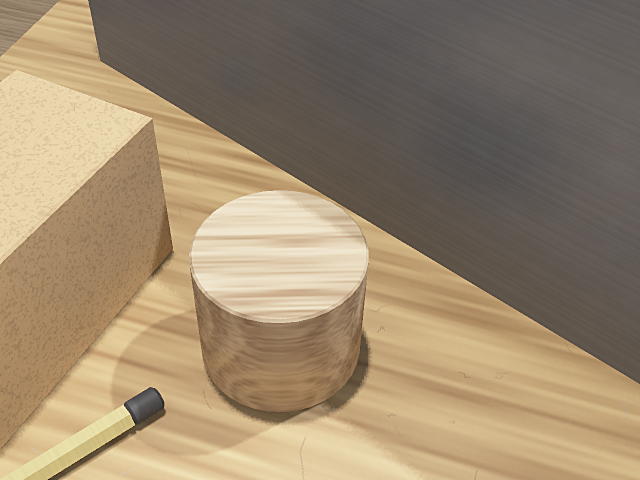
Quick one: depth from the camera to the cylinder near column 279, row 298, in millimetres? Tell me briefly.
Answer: The cylinder near column 279, row 298 sits about 212 mm away.
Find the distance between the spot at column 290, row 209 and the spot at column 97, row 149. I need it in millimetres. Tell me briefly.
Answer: Estimated: 57 mm.
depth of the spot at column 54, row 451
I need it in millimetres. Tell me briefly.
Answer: I'd estimate 221 mm.
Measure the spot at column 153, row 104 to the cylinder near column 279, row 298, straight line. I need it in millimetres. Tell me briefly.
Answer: They're about 155 mm apart.
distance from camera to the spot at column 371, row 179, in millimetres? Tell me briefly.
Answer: 279 mm or so.
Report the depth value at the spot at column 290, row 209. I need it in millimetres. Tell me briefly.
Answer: Roughly 235 mm from the viewpoint.
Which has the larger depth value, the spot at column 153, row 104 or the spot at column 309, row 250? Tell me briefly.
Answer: The more distant is the spot at column 153, row 104.
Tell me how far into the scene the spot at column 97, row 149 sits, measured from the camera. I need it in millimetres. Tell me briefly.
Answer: About 229 mm.
